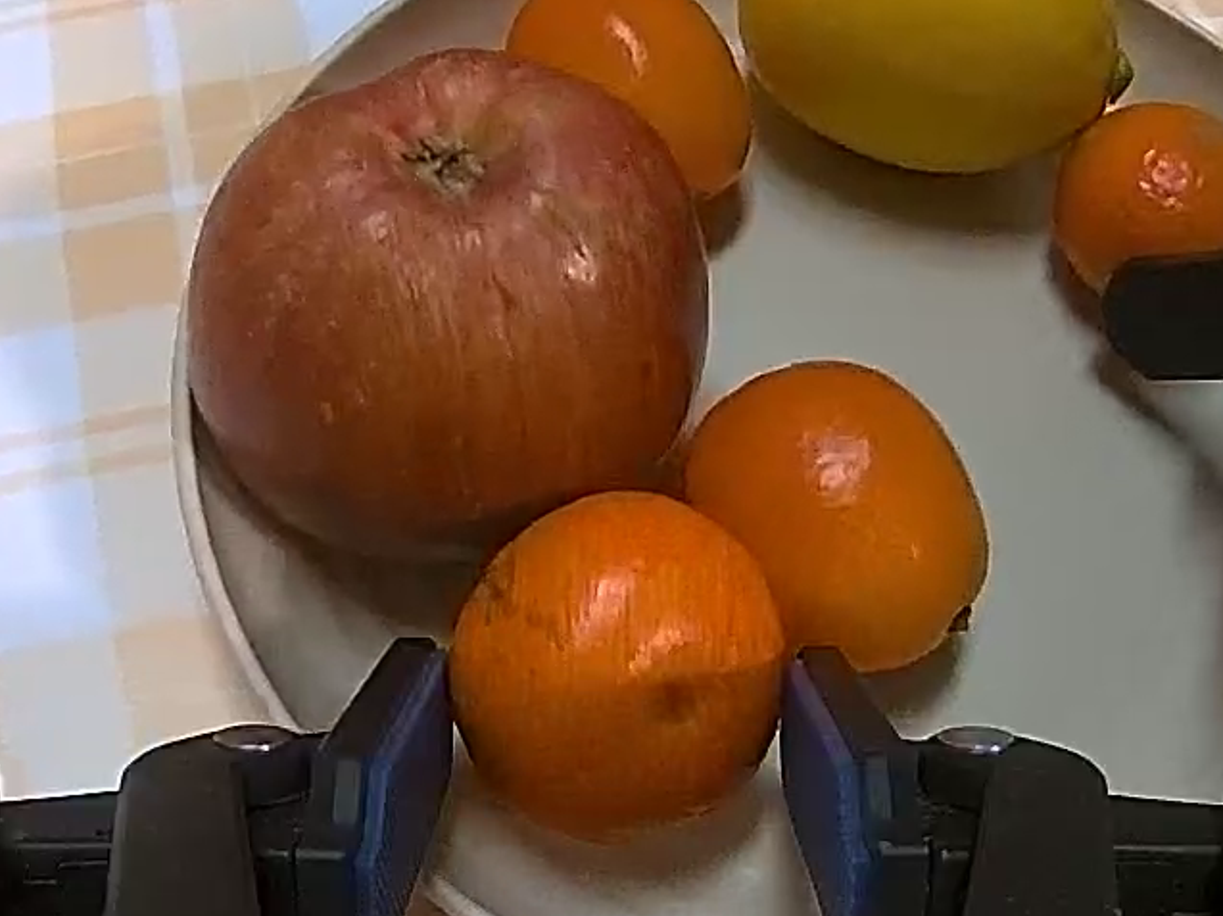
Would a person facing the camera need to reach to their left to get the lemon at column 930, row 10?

yes

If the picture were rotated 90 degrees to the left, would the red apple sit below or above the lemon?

below

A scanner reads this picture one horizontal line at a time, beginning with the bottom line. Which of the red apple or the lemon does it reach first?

the red apple

